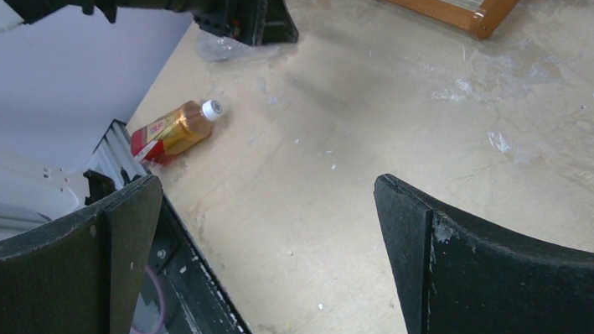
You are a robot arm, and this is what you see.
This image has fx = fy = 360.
What's the grasp width for the yellow bottle at pixel (181, 128), in centimetres? Number only.
6.6
How much distance separates the camera from the yellow bottle at pixel (181, 128), in centimetres? Number only.
57.9
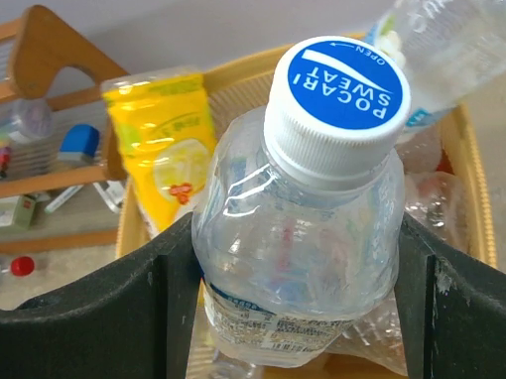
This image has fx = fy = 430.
What's the grasp width for the blue label at pixel (344, 82), in centimetres? Number only.
2.5
How much distance separates the camera from the blue label at pixel (344, 82), in centimetres? Number only.
9.1
